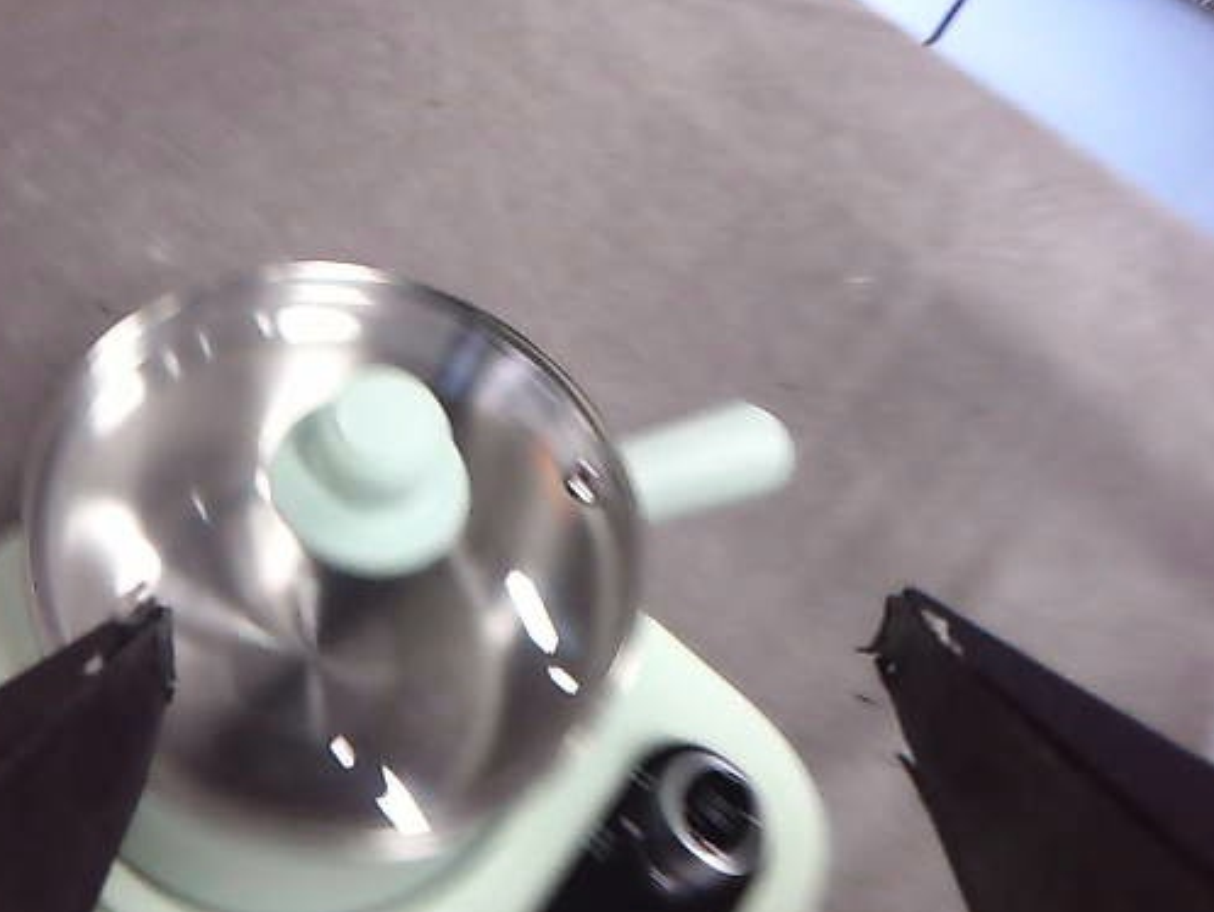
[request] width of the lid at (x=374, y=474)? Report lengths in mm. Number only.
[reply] 153
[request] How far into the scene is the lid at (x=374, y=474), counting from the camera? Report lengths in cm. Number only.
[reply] 25.5
